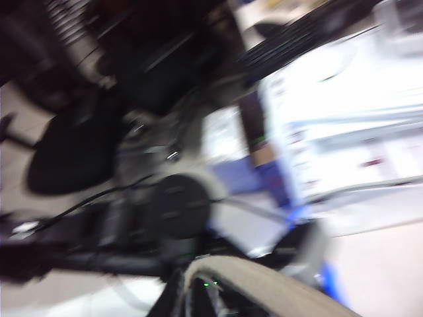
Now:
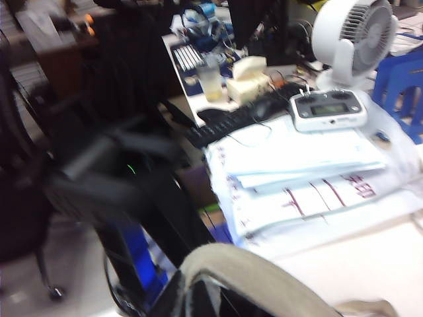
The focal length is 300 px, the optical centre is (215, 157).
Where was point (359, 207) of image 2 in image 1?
out of view
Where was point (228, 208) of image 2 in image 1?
[289, 163]
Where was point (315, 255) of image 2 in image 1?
[404, 235]
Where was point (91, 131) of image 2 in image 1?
[145, 52]
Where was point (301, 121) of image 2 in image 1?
[403, 39]
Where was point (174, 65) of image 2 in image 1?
out of view
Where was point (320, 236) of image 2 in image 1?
[414, 209]
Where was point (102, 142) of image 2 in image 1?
moved
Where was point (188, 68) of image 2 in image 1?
out of view
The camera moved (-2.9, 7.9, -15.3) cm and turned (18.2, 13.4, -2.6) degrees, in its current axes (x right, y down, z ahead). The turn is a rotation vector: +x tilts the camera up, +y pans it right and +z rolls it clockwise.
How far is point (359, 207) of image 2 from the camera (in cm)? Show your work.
In image 1: out of view, so can't triangulate
Depth ≈ 63.6 cm
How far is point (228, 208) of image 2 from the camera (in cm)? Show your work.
In image 1: (289, 163)
Lens distortion: small
Without the rotation = (289, 163) rotated by (-18.2, -13.4, 2.6) degrees = (216, 263)
Parallax in y = 263 - 208 = 55 px
Pixels from centre = 263 - 157 = 106 px
Depth = (focal length * move down - pixels from centre * move ahead) / parallax = (300 * 7.9 - 106 * (-15.3)) / 55 = (2370 - (-1621.8)) / 55 = 3991.8 / 55 = 72.6 cm
